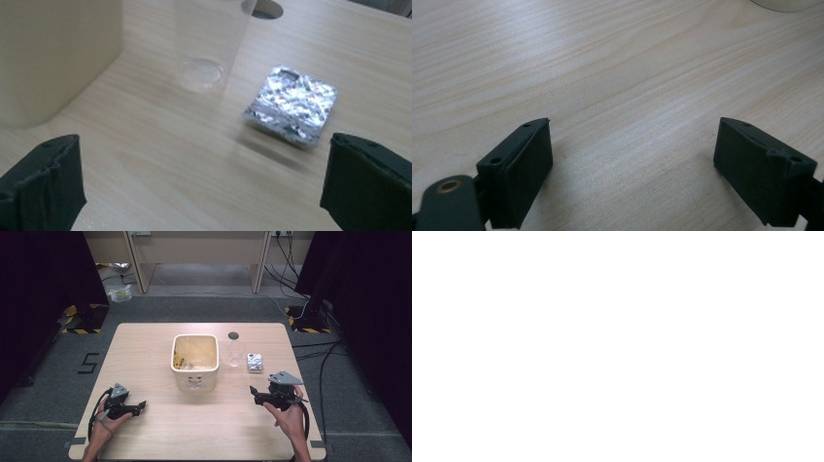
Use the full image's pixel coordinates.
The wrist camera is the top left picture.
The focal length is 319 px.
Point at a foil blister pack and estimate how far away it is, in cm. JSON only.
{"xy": [291, 104], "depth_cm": 26.2}
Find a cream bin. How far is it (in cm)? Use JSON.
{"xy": [11, 40], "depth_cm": 18.6}
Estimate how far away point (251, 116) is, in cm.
23.9
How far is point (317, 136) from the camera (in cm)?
23.6
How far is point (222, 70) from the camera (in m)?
0.27
